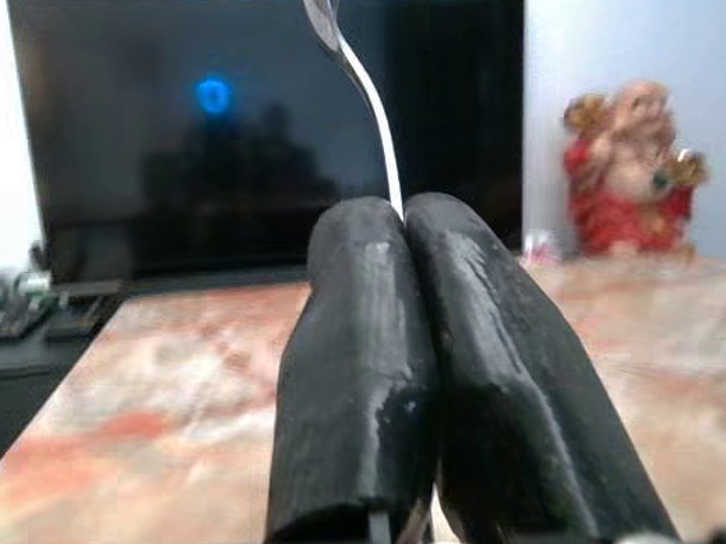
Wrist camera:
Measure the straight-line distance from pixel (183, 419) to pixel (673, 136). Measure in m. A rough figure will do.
Around 1.27 meters, point to point.
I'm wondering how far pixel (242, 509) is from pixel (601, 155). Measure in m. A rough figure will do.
They're about 1.14 meters apart.
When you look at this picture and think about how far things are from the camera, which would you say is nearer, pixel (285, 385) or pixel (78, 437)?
Closer: pixel (285, 385)
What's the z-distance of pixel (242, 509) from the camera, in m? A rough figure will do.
0.35 meters or so.
